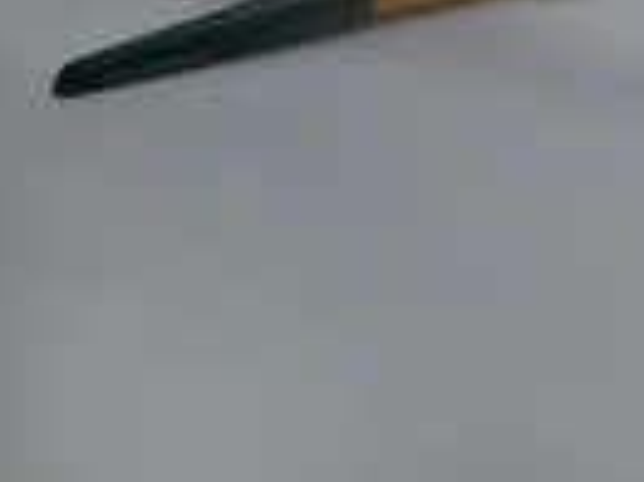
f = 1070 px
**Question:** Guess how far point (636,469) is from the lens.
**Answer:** Somewhere near 18.8 cm.

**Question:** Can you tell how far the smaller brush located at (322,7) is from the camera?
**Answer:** It's about 31.6 cm away.

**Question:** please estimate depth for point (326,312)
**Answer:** Point (326,312) sits about 22.5 cm away.

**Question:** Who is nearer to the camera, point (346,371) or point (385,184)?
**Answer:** The closer one is point (346,371).

